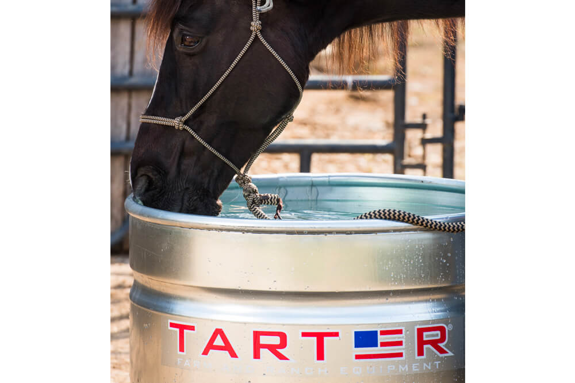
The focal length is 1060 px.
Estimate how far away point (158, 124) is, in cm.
303.6
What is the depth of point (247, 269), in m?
2.499
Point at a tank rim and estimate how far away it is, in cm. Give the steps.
Location: (308, 223)
Edge pixels: (133, 217), (464, 191)
Apparent span = sqrt((464 - 133)^2 + (217 - 191)^2) = 332 px
Real span: about 79.0 cm
Depth = focal length * real span / apparent span = 1060 * 79.0 / 332 = 252.2 cm
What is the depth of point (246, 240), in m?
2.492
